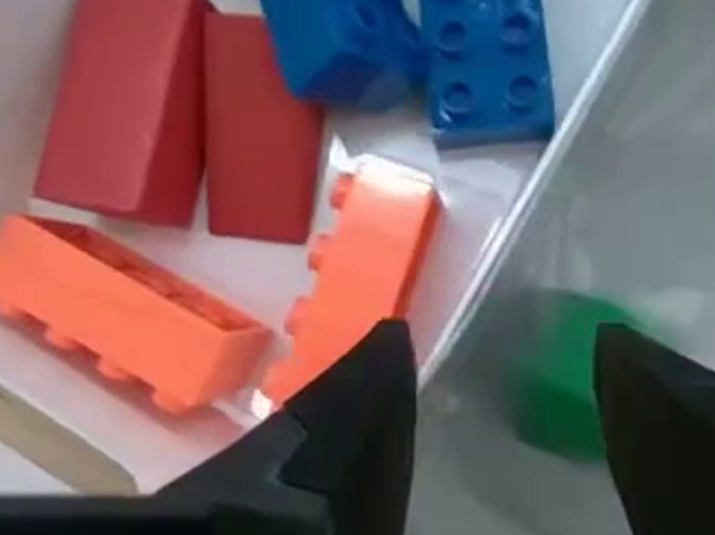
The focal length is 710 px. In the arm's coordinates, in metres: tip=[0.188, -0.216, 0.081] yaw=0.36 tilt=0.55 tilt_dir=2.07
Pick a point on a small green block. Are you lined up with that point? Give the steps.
Small green block: at (564, 367)
Where the gripper would land: (512, 357)
Error right in the image ≈ 0.013 m
Error up in the image ≈ -0.003 m
Image right, in the arm's axes = (cos(yaw), sin(yaw)) = (cos(0.36), sin(0.36)) = (0.936, 0.352)
Image up, in the arm's axes = (-sin(yaw), cos(yaw)) = (-0.352, 0.936)
Move = error right × image right + error up × image up = 0.013 × (0.936, 0.352) + (-0.003) × (-0.352, 0.936) = (0.013, 0.002) m
Goal = tip + move = (0.188, -0.216) + (0.013, 0.002) = (0.201, -0.214) m
Length of the move = √(0.013² + 0.002²) = 0.013 m
Lined up (within 0.02 m)? 0.013 < 0.02, so yes
